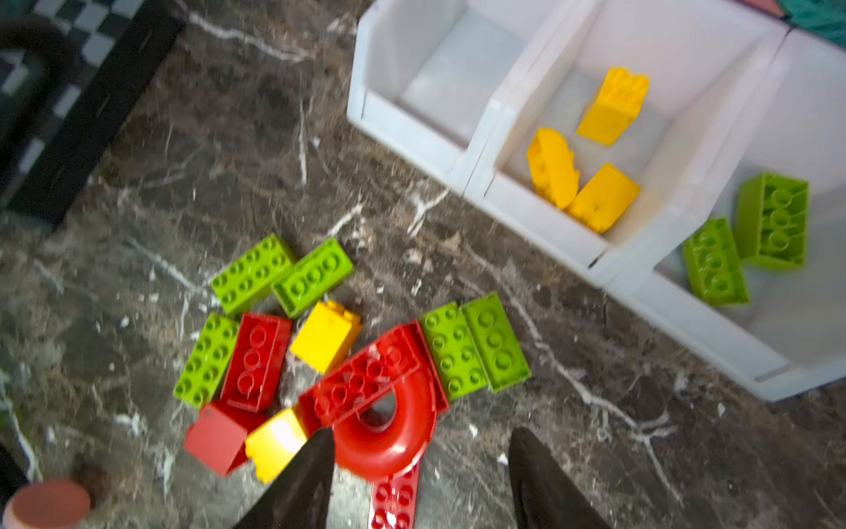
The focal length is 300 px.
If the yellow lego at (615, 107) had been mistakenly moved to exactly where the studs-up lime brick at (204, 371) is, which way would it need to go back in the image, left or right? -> right
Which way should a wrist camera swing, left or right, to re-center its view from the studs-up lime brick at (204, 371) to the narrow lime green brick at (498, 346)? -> right
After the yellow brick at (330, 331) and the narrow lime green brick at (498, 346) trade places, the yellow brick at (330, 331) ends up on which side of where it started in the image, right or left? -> right
